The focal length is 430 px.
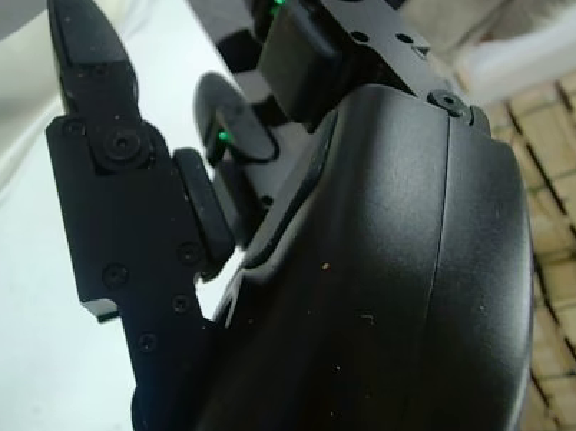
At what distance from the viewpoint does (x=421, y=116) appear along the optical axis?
0.074 m

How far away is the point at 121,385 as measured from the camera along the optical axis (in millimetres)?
287

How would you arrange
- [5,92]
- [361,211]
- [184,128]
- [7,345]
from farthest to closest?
[184,128] → [7,345] → [5,92] → [361,211]

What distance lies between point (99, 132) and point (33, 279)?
0.232m

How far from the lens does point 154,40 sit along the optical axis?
45.3cm

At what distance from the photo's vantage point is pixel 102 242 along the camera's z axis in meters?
0.070

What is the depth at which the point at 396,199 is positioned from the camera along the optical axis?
6.5 centimetres

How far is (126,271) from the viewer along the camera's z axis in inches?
2.75

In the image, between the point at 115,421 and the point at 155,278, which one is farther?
the point at 115,421

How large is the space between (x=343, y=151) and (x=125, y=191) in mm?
38

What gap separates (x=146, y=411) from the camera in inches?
2.51

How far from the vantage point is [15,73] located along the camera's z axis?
4.25 inches

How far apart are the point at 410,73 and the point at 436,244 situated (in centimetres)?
4.4

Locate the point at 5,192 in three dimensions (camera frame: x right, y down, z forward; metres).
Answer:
(-0.185, -0.014, 0.260)

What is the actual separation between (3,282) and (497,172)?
27.1 centimetres

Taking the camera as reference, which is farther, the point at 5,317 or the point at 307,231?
the point at 5,317

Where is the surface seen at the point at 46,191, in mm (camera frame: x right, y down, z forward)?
(-171, -17, 286)

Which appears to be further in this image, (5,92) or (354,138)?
(5,92)

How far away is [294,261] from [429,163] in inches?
1.05

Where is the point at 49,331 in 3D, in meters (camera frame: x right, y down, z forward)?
(-0.150, 0.074, 0.260)

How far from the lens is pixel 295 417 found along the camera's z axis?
0.179 feet

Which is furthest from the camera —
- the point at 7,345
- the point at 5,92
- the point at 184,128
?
the point at 184,128

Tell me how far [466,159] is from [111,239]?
0.060 meters
